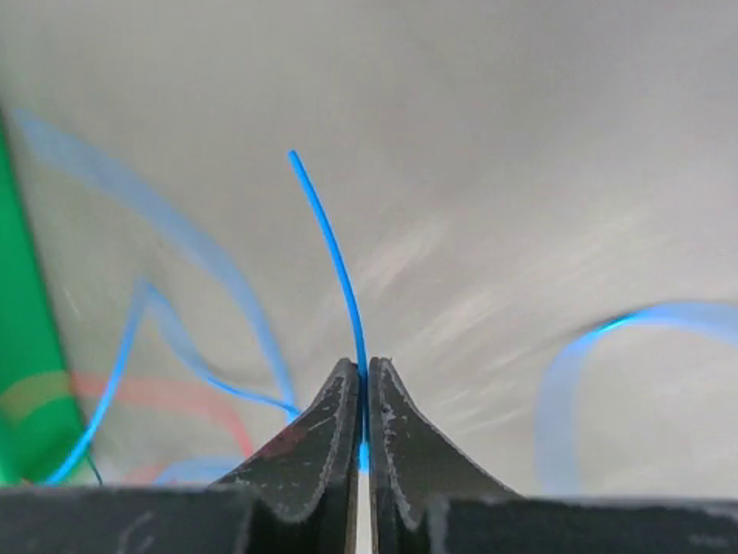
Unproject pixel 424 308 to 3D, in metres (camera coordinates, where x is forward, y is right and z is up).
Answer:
(0.216, 0.020, -0.011)

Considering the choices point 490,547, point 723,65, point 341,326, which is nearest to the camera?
point 490,547

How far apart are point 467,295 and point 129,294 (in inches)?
5.96

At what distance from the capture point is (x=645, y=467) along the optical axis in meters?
0.214

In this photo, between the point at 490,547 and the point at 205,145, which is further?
the point at 205,145

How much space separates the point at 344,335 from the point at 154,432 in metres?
0.139

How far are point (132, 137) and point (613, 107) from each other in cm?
16.5

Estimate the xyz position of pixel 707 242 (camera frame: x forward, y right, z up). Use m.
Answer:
(0.170, 0.096, 0.010)

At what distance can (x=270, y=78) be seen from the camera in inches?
7.66

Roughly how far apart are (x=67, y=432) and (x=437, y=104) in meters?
0.260

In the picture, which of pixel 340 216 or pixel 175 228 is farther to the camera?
pixel 175 228

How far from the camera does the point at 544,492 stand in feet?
0.777

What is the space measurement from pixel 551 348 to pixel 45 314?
0.748 feet

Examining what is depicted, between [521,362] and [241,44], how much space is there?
141 millimetres

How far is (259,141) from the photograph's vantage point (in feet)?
0.679

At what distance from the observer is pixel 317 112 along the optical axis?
194 millimetres

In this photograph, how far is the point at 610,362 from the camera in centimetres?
19.9

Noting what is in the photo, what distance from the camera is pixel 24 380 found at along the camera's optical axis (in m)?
0.275

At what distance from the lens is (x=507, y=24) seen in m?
0.162

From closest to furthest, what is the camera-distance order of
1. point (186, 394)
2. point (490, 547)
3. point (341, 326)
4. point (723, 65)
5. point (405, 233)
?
point (490, 547) < point (723, 65) < point (405, 233) < point (341, 326) < point (186, 394)

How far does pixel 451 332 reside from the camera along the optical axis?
0.216 metres

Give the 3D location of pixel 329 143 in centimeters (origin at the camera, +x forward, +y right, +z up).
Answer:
(19.8, -1.3, 4.3)
